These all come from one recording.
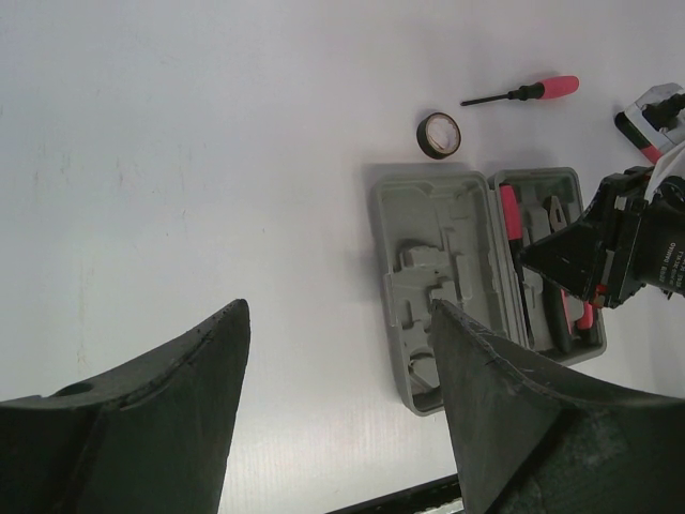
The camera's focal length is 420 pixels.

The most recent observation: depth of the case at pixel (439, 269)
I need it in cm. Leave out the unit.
37
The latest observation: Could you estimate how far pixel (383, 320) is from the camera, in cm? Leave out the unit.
36
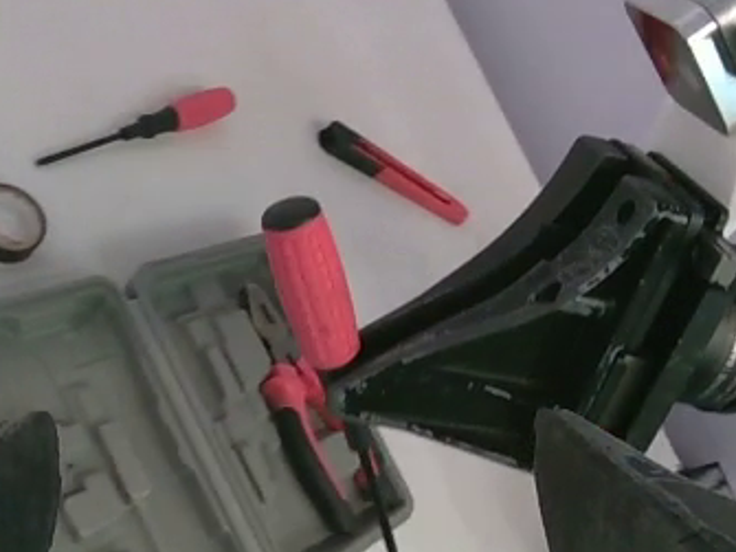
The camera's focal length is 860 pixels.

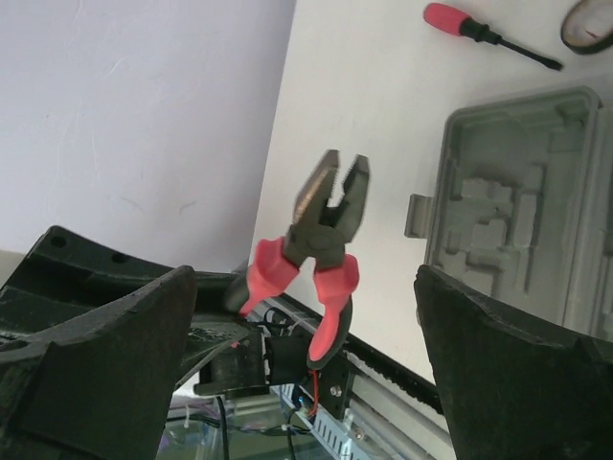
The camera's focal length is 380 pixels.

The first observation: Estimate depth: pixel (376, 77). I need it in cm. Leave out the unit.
38
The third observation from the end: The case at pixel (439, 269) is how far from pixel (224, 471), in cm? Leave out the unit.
28
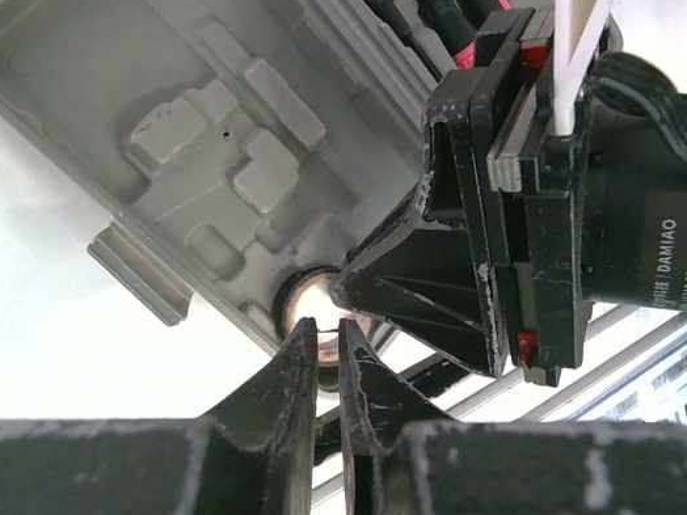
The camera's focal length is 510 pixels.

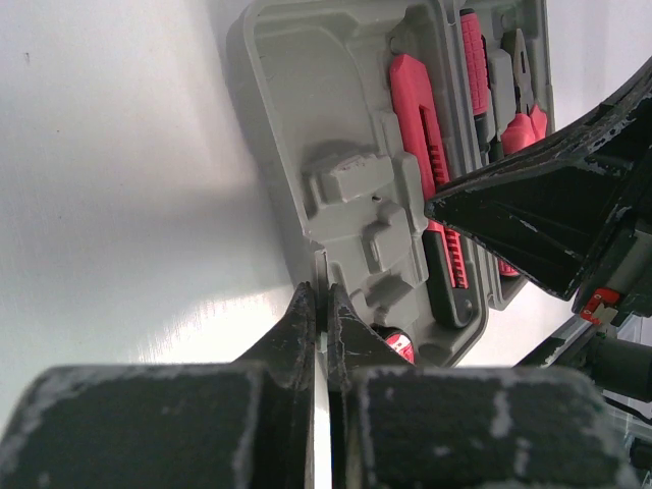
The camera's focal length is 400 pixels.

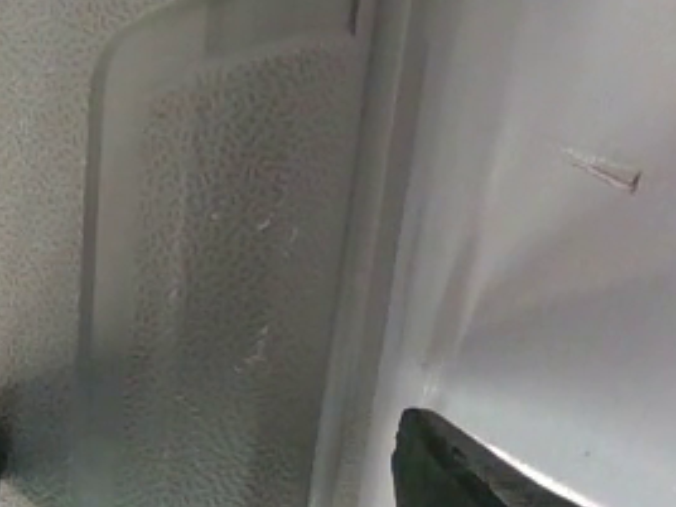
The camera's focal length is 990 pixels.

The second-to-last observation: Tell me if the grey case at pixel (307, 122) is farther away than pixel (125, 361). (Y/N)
Y.
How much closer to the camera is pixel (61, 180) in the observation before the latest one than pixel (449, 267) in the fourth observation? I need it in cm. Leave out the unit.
6
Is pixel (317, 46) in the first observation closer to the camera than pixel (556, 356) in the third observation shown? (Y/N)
N.
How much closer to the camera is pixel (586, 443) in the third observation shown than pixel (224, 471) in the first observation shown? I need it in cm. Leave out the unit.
6
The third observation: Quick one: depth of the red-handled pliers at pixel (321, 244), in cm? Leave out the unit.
16
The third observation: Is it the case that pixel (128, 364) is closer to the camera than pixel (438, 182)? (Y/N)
Y.
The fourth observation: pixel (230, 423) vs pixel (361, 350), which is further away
pixel (361, 350)
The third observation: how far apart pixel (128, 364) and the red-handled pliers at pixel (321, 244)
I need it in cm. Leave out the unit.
9
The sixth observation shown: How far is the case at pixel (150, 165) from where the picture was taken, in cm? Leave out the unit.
11
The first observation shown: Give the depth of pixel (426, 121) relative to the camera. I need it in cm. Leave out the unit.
38
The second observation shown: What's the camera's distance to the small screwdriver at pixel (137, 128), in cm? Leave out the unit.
53
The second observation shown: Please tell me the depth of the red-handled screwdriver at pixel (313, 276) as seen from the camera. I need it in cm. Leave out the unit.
26
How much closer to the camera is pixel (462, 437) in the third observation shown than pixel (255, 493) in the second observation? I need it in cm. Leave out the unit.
36
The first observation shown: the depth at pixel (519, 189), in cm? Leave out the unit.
43
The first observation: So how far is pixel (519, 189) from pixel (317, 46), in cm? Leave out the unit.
24
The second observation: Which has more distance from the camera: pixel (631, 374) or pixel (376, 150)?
pixel (376, 150)
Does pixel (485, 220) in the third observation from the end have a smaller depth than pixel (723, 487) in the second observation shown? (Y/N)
Y.
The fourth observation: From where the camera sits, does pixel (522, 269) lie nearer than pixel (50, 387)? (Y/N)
Y.
